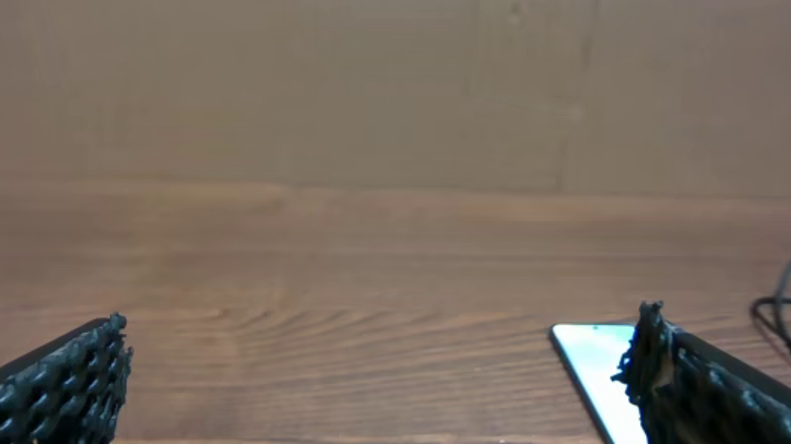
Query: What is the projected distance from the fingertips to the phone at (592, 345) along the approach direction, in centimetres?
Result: 20.9 centimetres.
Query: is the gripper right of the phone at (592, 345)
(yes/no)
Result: No.
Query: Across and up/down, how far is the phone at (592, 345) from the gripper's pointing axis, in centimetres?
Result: 17.7 centimetres right, 21.3 centimetres down.
